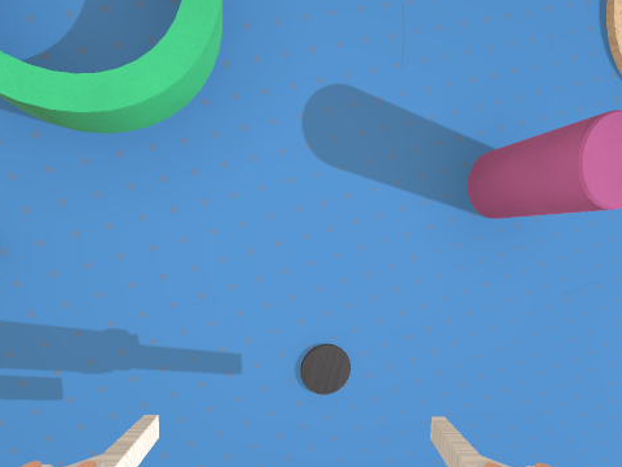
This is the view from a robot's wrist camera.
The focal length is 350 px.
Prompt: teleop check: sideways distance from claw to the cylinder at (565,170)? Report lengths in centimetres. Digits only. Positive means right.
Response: 9.9

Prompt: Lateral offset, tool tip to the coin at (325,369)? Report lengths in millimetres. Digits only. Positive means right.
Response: 13

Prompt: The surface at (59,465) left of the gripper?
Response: yep

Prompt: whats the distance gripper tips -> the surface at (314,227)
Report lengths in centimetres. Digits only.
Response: 8.7

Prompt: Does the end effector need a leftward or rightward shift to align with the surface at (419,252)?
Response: right

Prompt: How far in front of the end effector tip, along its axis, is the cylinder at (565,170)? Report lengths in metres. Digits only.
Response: 0.006

